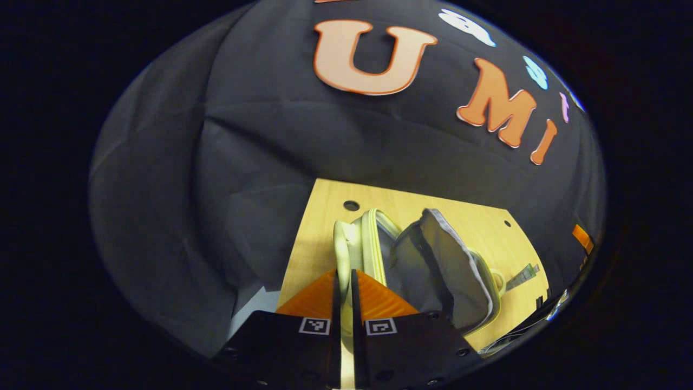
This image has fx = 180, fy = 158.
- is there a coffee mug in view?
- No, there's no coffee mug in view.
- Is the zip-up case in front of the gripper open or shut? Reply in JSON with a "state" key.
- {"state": "open"}
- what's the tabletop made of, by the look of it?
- It looks like light-coloured wood or a wood-effect laminate.
- How far from the camera would you say the surface at [280, 144] is, in cm? Answer in JSON.
- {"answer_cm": 51.6}
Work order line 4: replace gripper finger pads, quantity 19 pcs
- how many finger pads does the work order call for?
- 19 pcs
- How long would a straight line from the wooden table at [325, 216] to the small pale yellow suitcase at [373, 238] be, in cm? Answer in JSON.
- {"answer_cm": 37.5}
